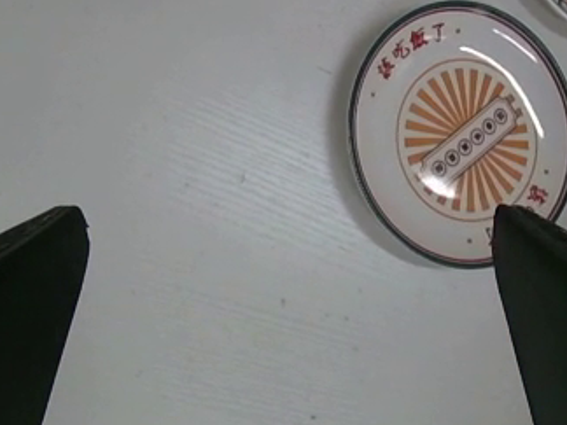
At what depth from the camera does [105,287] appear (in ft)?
1.28

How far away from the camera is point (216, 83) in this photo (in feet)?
1.34

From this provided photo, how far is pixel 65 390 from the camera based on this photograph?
0.39 metres

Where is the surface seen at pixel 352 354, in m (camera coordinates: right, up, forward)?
(0.044, -0.088, 0.440)

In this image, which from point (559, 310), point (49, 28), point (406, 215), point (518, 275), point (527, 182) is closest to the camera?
point (559, 310)

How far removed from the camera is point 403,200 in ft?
1.46

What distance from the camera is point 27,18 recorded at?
0.38 m

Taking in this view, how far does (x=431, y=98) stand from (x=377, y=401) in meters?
0.20

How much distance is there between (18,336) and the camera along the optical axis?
12.2 cm

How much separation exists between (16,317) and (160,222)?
0.28 m

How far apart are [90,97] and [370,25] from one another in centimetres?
18.5

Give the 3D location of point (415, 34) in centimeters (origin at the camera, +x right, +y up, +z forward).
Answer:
(8.8, 11.8, 44.2)

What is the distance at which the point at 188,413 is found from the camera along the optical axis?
0.41m

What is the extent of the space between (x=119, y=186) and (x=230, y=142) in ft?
0.23

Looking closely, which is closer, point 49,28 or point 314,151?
point 49,28

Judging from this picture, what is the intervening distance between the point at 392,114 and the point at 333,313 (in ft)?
0.44

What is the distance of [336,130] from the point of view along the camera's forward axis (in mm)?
434

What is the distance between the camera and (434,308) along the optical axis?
1.502 feet

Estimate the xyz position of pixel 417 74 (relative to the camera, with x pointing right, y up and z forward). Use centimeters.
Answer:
(9.0, 9.2, 44.8)

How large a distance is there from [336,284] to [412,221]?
6.5 centimetres

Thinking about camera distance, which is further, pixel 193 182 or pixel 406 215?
pixel 406 215

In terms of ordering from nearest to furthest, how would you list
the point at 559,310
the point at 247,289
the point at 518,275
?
the point at 559,310 → the point at 518,275 → the point at 247,289
